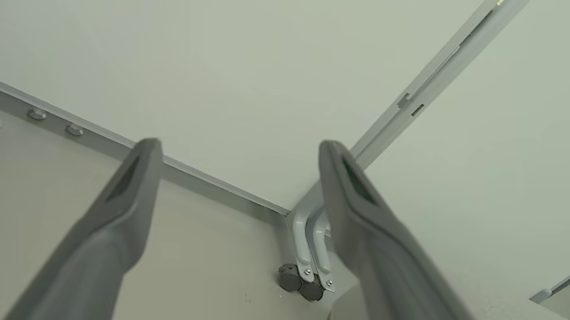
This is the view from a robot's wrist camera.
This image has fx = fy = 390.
* **point (503,240) depth value:** 1.290 meters
* **point (225,241) depth from viewpoint:** 0.934 meters
* **point (531,34) camera range:** 0.884 meters
* **proximity winner point (497,143) vs point (10,237):** Point (10,237)
* **depth to point (296,47):** 0.798 meters
